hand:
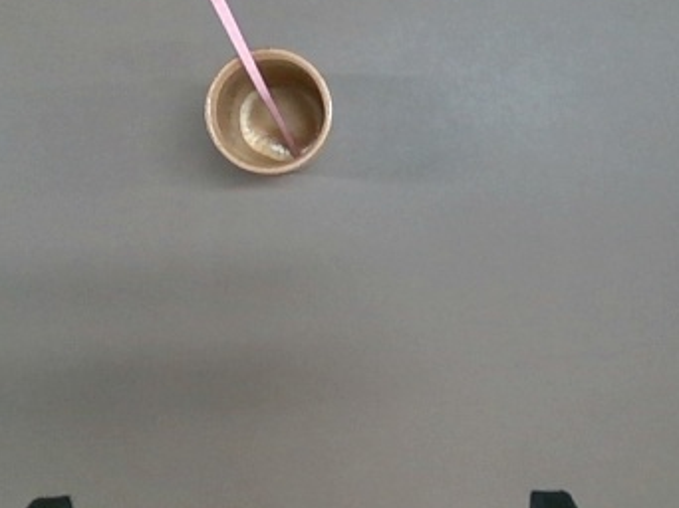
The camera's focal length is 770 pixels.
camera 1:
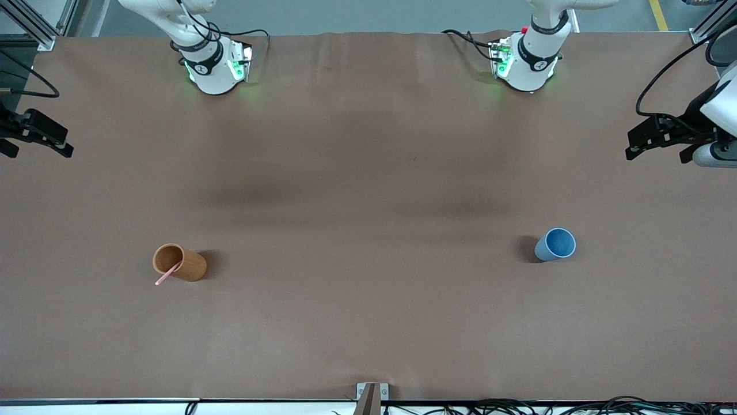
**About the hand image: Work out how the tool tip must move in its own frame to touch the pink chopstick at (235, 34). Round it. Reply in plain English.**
Travel 6 centimetres left, 14 centimetres up and 32 centimetres forward.

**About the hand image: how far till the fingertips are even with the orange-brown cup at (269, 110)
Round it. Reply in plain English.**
39 centimetres.

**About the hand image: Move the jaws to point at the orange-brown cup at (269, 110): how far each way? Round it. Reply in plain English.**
It needs 5 centimetres left and 10 centimetres up.

